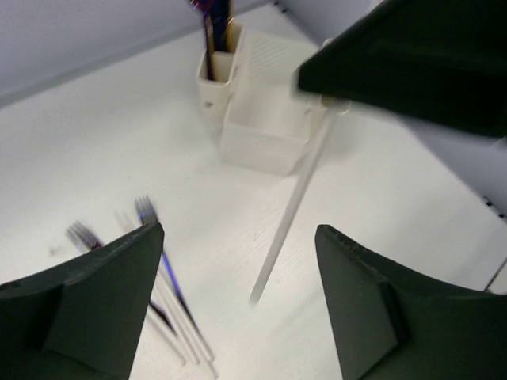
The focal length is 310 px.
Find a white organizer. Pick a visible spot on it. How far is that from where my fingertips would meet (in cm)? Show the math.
Where the fingertips would meet: at (238, 230), depth ≈ 14.9 cm
White organizer: at (266, 134), depth ≈ 42.1 cm
Ahead = object depth - fingertip depth = 42.1 - 14.9 = 27.2 cm
Right of the fingertips ≈ 2.7 cm
Down from the fingertips ≈ -9.9 cm
Straight-line distance = sqrt(ahead^2 + right^2 + down^2) = sqrt(27.2^2 + 2.7^2 + (-9.9)^2) = 29.1 cm
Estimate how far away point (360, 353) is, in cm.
9.0
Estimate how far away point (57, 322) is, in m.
0.069
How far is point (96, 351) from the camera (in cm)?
8.6
